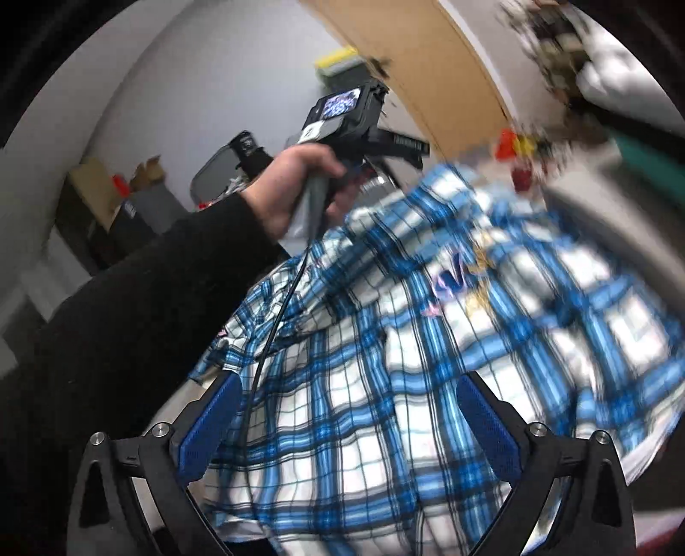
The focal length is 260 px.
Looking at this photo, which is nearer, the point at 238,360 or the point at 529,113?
the point at 238,360

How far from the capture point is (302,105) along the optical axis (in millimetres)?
1486

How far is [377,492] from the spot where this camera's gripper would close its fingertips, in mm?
130

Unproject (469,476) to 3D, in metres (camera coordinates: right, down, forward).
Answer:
(0.082, 0.123, 0.140)

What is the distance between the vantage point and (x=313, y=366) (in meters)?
0.346

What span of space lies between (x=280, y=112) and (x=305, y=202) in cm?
184.0

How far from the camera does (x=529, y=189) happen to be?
891 millimetres

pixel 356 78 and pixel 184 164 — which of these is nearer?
pixel 356 78

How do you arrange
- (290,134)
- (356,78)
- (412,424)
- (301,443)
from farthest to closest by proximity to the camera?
(290,134) → (356,78) → (301,443) → (412,424)

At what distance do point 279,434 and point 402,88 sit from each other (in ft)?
6.785

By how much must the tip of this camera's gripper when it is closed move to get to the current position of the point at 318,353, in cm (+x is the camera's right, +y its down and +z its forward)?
(-4.7, 3.9, 22.9)

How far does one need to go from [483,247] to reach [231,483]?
1.397 ft

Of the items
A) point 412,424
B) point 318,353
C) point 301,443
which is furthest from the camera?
point 318,353

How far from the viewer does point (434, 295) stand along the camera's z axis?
0.972 ft

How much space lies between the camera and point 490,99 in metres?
1.392

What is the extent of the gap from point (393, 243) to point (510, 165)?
1.366 meters

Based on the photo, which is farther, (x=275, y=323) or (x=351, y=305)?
(x=275, y=323)

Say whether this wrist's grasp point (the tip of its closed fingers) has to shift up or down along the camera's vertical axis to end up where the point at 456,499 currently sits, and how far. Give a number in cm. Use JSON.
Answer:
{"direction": "down", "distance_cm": 10.0}

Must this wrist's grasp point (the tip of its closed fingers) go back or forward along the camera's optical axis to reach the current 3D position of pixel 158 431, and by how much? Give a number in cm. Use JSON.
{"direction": "back", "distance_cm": 6.7}

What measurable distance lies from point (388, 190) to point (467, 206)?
39.80 inches

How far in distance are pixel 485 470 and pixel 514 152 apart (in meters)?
1.709

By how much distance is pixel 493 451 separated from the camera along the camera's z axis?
0.072 m

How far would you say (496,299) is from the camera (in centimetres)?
23.3

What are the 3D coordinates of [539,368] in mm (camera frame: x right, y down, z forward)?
(147, 54, 163)

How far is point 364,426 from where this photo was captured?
0.232m

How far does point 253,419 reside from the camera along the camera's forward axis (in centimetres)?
33.0

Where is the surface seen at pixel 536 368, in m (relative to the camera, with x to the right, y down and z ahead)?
(0.146, 0.054, 0.166)
